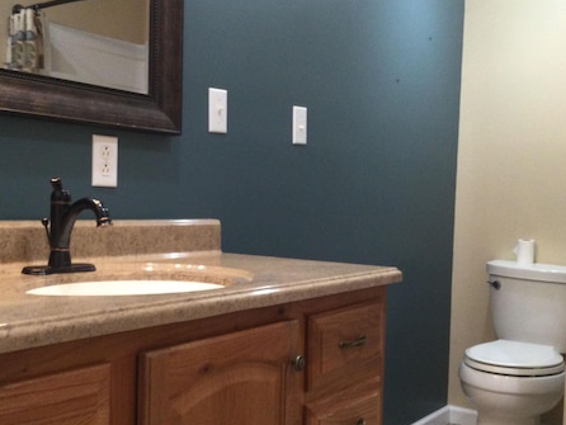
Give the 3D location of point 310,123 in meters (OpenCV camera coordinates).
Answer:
(0.09, -0.29, 2.13)

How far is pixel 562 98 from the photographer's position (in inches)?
111

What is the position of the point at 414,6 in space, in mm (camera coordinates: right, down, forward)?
(531, -831, 2690)

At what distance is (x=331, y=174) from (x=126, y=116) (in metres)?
0.90

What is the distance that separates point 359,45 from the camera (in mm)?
2369

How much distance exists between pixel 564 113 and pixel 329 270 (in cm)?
193

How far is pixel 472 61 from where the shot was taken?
10.0 ft

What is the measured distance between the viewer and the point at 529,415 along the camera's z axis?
234 centimetres

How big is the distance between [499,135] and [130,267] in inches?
83.1

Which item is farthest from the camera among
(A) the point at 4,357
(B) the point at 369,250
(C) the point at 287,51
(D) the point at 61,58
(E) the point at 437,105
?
(E) the point at 437,105

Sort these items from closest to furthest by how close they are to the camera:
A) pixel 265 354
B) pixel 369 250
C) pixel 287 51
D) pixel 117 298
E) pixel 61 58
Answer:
pixel 117 298 → pixel 265 354 → pixel 61 58 → pixel 287 51 → pixel 369 250

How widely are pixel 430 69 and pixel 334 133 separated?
2.68 ft

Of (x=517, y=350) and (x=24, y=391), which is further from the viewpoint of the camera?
(x=517, y=350)

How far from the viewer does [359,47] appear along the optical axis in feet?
7.78

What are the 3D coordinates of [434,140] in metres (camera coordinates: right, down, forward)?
(0.66, -0.31, 2.88)

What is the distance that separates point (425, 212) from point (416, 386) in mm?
751

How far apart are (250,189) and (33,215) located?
70 centimetres

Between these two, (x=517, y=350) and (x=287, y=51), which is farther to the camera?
(x=517, y=350)

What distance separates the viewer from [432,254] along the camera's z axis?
2.88 m

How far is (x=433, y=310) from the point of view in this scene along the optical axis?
9.53 feet

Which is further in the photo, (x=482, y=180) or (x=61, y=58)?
(x=482, y=180)

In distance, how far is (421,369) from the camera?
9.23 ft

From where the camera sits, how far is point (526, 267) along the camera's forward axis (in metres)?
2.73
